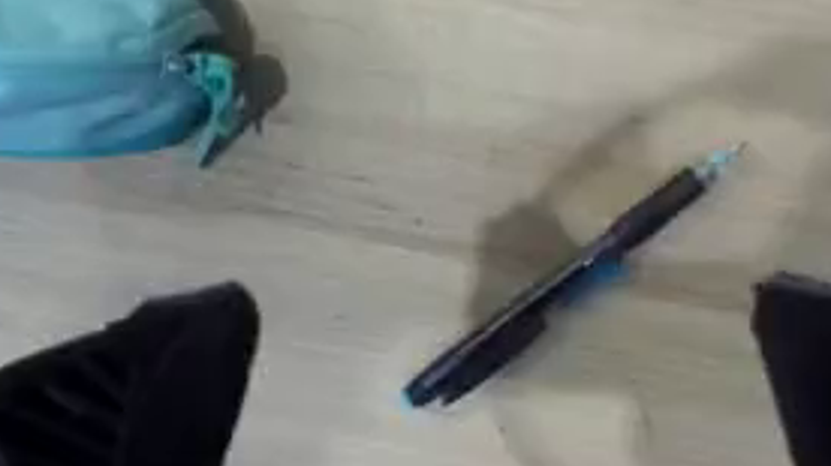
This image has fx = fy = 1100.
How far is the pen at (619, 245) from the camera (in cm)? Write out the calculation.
True span ≈ 14.1 cm
Edges: (414, 404), (736, 156)
Span in the image = √((736 − 414)² + (404 − 156)²) = 406 px
Distance = focal length × true span / span in the image = 1100 × 14.1 / 406 = 38.2 cm
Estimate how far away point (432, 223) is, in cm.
39.2
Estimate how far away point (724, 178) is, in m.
0.375
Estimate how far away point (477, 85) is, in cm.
38.6
